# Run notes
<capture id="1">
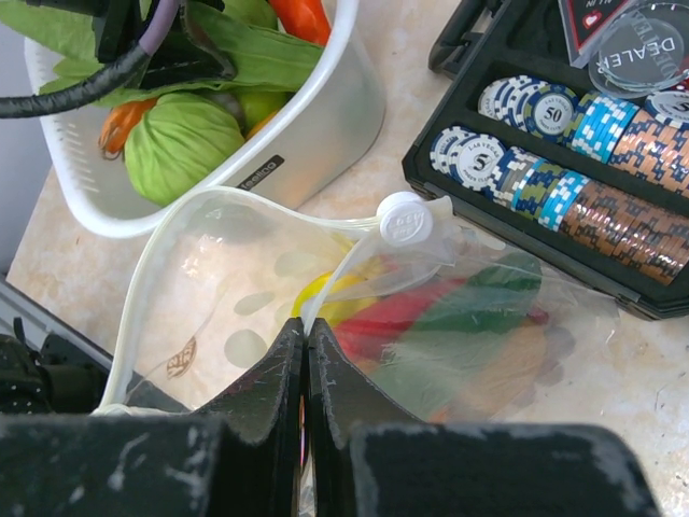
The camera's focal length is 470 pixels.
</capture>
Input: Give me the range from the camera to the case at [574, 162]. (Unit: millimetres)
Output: 308
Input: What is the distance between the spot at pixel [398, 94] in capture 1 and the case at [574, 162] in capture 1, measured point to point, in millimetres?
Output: 184
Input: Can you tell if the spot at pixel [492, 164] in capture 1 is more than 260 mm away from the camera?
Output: yes
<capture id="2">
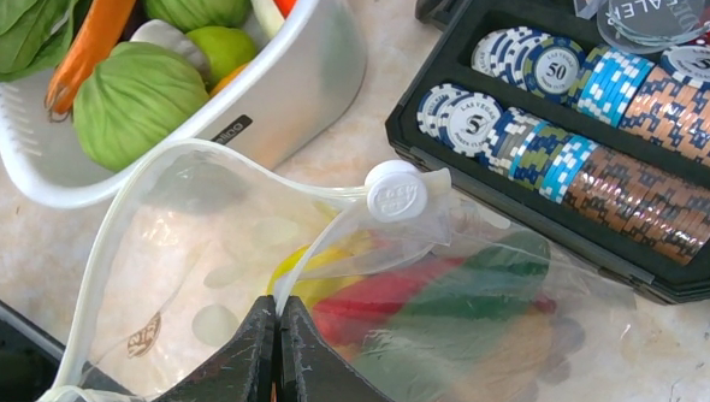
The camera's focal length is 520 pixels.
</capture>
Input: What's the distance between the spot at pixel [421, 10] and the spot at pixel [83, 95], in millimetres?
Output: 257
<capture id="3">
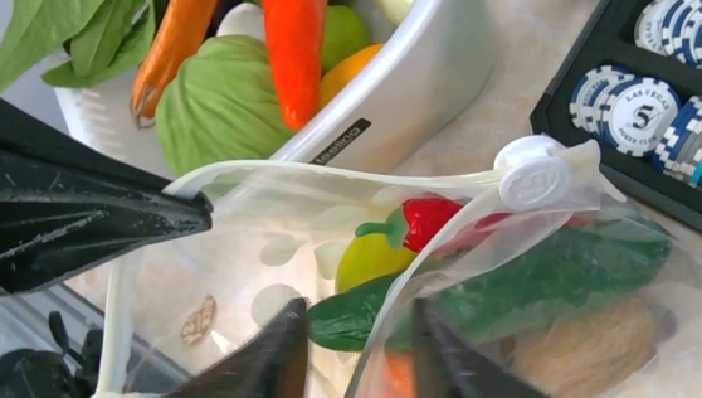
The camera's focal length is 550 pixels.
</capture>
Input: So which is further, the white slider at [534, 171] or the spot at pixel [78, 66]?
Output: spot at pixel [78, 66]
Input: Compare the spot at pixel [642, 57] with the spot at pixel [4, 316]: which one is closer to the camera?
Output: spot at pixel [642, 57]
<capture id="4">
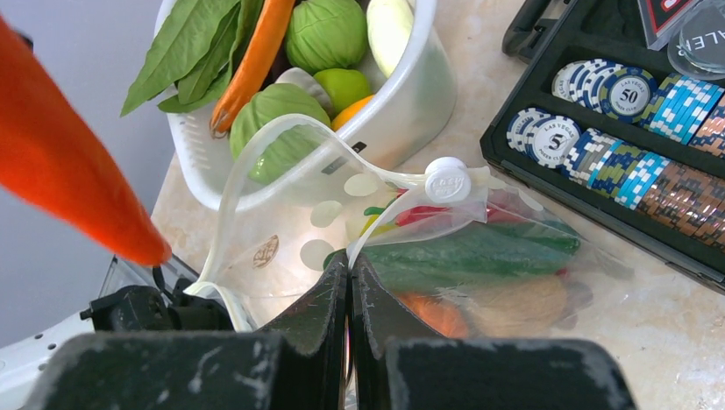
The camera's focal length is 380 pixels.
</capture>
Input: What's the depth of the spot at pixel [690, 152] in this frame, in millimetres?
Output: 244
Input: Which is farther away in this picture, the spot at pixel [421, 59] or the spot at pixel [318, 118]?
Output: spot at pixel [318, 118]
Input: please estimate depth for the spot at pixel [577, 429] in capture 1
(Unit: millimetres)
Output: 34
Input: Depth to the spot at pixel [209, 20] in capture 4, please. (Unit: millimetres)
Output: 396
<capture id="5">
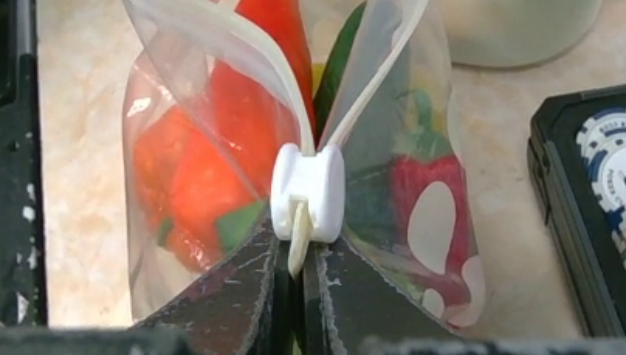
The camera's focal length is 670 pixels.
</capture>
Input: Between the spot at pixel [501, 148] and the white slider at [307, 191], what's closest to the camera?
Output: white slider at [307, 191]
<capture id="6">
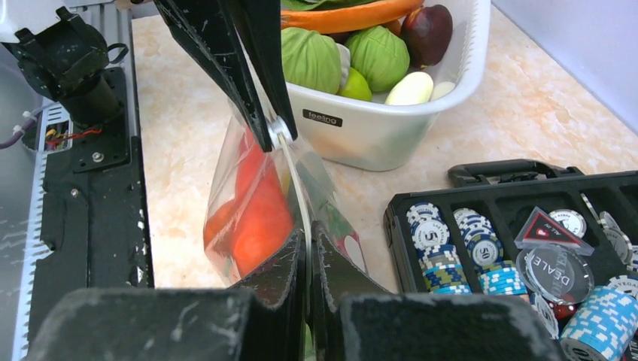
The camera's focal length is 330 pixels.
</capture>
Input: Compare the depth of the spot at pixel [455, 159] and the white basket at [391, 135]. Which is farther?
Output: spot at pixel [455, 159]
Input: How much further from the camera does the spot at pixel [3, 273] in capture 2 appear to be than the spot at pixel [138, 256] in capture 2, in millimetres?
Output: 313
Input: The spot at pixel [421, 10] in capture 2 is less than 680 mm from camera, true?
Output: yes
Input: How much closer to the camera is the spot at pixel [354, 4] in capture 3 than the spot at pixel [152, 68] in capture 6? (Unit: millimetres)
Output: 105
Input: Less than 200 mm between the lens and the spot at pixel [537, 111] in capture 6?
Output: no
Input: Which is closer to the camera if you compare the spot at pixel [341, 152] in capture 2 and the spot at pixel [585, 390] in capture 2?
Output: spot at pixel [585, 390] in capture 2
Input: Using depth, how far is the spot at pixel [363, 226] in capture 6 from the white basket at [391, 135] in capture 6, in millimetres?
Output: 117
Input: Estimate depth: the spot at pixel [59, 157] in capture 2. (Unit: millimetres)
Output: 374
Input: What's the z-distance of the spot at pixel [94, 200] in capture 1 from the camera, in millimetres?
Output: 368
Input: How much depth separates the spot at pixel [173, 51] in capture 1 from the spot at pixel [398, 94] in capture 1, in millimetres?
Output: 118
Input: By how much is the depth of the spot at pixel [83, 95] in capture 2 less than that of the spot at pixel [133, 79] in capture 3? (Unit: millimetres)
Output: 69
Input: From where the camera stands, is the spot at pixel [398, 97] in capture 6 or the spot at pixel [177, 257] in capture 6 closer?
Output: spot at pixel [177, 257] in capture 6
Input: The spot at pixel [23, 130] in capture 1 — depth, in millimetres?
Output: 649
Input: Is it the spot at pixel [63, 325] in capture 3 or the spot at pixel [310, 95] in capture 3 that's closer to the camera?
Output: spot at pixel [310, 95] in capture 3
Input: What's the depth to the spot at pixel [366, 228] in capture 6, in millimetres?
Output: 397
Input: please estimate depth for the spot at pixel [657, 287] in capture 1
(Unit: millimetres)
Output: 279
